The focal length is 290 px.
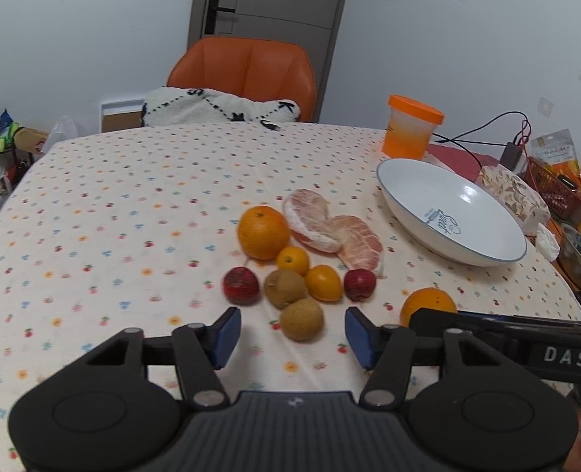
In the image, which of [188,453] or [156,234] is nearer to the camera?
[188,453]

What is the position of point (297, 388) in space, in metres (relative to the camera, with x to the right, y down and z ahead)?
(0.004, 0.088, 0.153)

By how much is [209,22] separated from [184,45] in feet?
0.615

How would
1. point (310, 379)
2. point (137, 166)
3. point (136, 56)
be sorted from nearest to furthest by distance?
1. point (310, 379)
2. point (137, 166)
3. point (136, 56)

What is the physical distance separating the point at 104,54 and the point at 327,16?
1324mm

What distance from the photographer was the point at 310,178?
35.5 centimetres

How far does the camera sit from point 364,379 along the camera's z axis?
6.37 inches

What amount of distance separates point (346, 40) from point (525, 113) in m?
1.198

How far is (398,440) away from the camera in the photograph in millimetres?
42

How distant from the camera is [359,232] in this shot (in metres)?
0.251

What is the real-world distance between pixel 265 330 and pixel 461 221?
0.976 feet

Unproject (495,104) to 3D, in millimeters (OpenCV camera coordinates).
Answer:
(722, -472, 759)

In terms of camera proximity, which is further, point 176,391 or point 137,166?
point 137,166

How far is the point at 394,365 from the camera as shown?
0.074 m

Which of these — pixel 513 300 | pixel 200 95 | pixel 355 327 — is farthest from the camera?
pixel 200 95

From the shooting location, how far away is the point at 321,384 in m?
0.156

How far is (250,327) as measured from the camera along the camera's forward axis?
0.182m

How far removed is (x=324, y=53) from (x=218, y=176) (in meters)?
1.709

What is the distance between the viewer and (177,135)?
41.9cm

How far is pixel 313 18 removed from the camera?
141.2 centimetres

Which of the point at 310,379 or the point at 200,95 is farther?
the point at 200,95

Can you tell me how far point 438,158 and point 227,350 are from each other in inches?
24.01

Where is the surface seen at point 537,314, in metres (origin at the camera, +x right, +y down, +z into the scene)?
(0.273, 0.085, 0.226)
